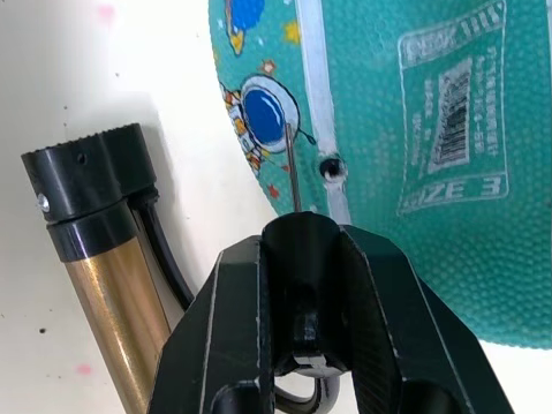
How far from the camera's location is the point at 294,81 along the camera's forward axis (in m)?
0.112

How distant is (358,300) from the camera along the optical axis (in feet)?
0.258

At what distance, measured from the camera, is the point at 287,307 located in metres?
0.083

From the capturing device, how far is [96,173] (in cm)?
13.8

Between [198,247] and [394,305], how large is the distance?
113 mm

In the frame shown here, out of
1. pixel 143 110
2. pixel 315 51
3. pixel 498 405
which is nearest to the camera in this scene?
pixel 498 405

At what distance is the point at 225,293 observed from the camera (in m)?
0.072

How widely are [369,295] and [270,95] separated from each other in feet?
0.207

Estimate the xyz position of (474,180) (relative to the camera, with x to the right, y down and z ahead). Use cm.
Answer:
(5.0, -0.7, 11.7)

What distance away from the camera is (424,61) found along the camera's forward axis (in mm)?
111

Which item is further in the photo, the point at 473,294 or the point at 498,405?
the point at 473,294

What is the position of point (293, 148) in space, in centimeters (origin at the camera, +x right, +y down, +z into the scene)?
(0.4, -1.5, 11.9)

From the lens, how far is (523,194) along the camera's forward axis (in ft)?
0.362

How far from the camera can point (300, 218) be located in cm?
9.5

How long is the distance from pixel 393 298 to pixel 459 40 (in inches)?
2.80

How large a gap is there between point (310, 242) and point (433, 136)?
5.1 centimetres

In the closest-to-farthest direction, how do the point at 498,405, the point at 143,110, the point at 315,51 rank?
1. the point at 498,405
2. the point at 315,51
3. the point at 143,110

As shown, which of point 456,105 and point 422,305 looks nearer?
point 422,305

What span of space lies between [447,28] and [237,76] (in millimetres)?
53

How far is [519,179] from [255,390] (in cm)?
8.6

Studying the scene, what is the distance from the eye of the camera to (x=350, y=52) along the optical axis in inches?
4.30

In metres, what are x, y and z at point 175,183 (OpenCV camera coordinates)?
(-0.038, -0.009, 0.165)
